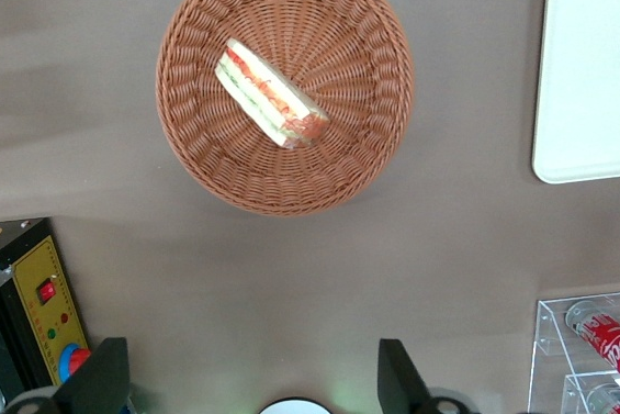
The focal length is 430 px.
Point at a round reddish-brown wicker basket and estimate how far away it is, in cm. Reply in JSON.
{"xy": [361, 148], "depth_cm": 53.7}
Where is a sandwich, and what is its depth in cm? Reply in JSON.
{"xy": [269, 93], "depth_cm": 44.3}
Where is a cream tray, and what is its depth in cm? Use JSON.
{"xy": [594, 71], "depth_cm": 52.5}
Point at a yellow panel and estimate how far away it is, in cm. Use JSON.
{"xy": [45, 302], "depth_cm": 57.4}
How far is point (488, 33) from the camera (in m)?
0.51
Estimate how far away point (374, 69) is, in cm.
51.3
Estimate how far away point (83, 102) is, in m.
0.55
